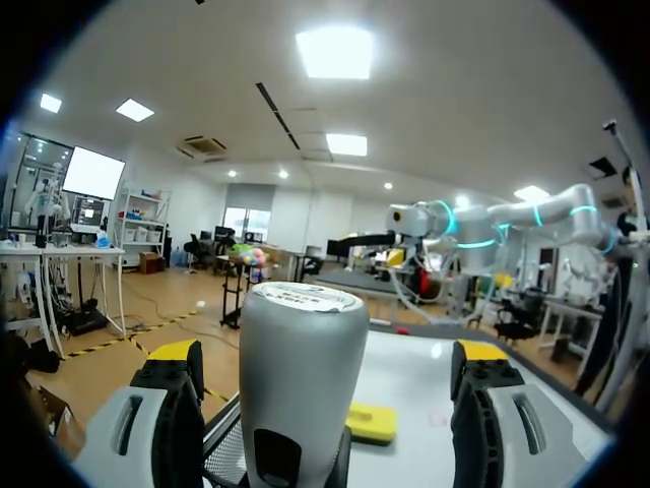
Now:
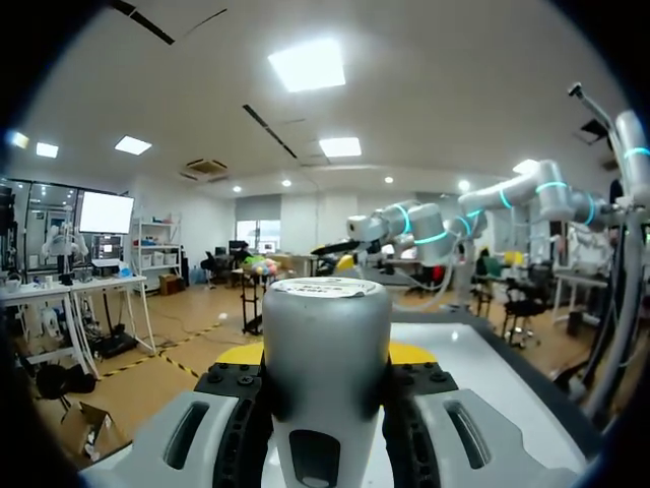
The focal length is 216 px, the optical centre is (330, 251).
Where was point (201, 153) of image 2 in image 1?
[202, 129]
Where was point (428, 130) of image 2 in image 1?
[439, 141]
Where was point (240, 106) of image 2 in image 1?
[253, 83]
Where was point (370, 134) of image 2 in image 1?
[379, 136]
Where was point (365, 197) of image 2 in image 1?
[361, 200]
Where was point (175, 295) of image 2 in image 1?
[153, 275]
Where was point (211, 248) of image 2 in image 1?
[197, 231]
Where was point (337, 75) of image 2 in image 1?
[362, 69]
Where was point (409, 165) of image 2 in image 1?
[412, 174]
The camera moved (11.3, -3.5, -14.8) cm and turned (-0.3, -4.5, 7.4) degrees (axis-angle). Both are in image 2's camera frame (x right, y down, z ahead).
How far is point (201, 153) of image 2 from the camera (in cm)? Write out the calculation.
In image 1: (202, 129)
Lens distortion: too large to triangulate
Estimated depth: about 286.5 cm
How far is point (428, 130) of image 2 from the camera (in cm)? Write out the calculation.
In image 1: (439, 141)
Lens distortion: too large to triangulate
Estimated depth: about 240.5 cm
